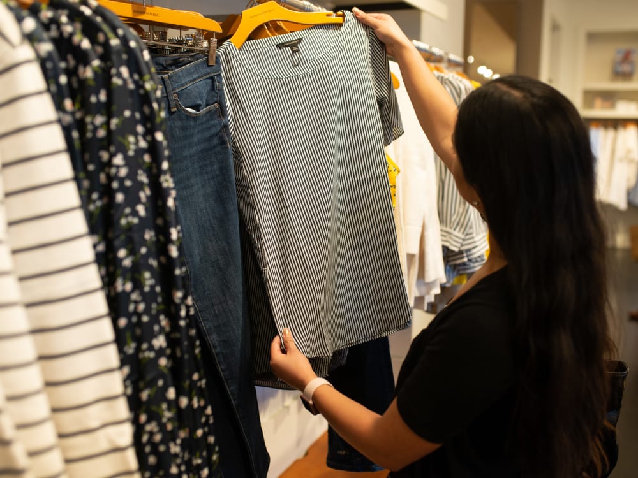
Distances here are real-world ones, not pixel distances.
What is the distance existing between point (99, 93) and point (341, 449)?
1088 millimetres

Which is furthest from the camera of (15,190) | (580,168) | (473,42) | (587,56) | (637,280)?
(587,56)

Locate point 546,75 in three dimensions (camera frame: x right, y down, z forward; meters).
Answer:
(1.79, -1.29, 4.55)

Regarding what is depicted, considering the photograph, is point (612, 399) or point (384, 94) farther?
point (384, 94)

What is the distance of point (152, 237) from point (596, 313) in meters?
0.69

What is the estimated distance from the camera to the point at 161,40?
3.33 feet

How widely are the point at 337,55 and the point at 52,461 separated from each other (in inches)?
36.4

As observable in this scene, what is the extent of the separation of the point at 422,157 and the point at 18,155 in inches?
51.7

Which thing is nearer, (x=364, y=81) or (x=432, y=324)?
(x=432, y=324)

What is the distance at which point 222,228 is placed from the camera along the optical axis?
993mm

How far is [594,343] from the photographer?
3.06 ft

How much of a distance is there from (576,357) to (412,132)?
3.23ft

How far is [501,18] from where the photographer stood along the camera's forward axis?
3.77 meters

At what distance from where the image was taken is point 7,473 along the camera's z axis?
1.77ft

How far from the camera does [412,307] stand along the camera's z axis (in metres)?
1.93

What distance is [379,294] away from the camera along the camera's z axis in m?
1.24

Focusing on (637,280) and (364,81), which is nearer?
(364,81)

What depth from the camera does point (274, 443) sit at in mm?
1974

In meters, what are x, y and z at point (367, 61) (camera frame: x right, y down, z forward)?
(0.11, -0.38, 1.25)

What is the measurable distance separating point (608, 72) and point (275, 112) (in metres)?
6.48

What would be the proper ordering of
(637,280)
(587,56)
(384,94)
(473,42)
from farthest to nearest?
(587,56) > (637,280) > (473,42) > (384,94)

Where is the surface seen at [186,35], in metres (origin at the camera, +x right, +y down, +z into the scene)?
(-0.24, -0.37, 1.06)

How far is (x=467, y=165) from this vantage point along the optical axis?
0.91 m
